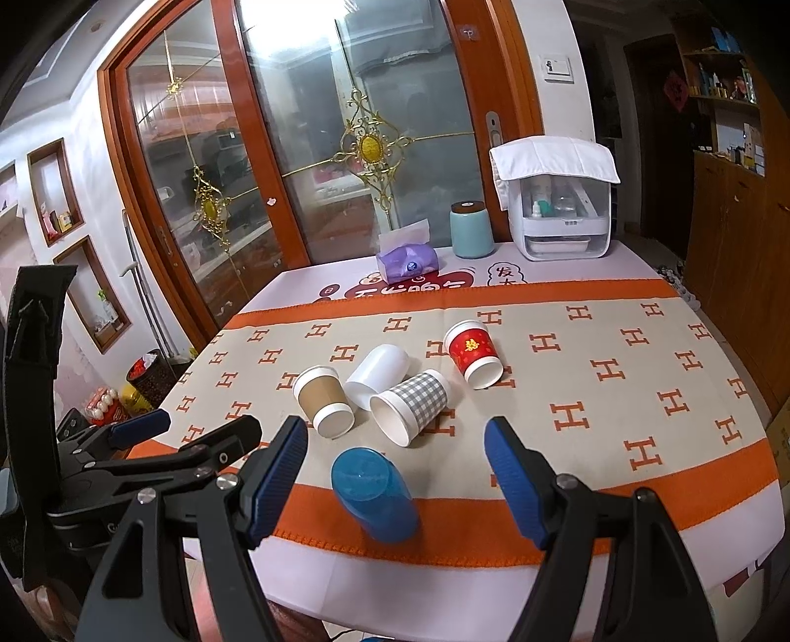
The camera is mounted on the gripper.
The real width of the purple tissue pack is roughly 0.080 meters.
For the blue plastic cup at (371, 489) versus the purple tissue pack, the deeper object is the purple tissue pack.
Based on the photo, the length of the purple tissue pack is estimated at 0.141 meters.
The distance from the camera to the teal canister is 0.685 meters.
